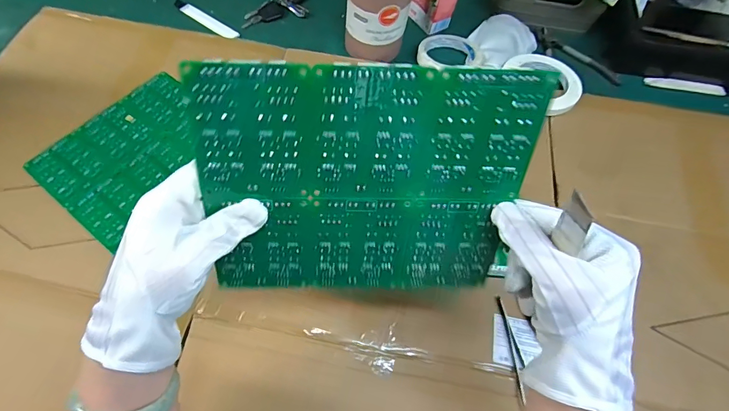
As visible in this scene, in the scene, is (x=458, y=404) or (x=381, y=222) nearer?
(x=381, y=222)

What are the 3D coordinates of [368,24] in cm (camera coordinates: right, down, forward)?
(0.5, -25.2, 55.8)

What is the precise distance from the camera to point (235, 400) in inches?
15.05

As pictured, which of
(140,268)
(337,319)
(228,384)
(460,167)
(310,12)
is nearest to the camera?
(140,268)

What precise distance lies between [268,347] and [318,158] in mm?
246

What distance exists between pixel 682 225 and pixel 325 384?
466 mm

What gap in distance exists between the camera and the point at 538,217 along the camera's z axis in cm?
28.0

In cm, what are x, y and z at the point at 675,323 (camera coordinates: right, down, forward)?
(32.8, 12.4, 45.8)

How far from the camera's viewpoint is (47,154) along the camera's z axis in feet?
1.498

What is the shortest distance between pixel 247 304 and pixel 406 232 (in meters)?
0.222

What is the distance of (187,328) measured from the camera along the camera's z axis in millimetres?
412

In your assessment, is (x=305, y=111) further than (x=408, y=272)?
No

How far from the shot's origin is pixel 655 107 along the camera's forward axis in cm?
60.1

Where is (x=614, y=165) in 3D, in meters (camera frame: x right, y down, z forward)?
(0.321, -0.052, 0.544)

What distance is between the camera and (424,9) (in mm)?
644

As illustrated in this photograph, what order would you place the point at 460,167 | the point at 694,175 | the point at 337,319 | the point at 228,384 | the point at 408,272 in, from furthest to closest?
the point at 694,175 > the point at 337,319 > the point at 228,384 > the point at 408,272 > the point at 460,167

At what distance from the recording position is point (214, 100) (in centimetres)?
21.8

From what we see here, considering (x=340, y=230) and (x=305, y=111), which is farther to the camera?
(x=340, y=230)

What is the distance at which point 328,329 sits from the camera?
0.432m

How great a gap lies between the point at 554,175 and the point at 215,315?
451mm

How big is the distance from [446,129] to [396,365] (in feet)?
0.888

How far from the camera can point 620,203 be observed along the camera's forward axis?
0.516 metres

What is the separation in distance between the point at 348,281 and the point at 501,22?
1.702 feet
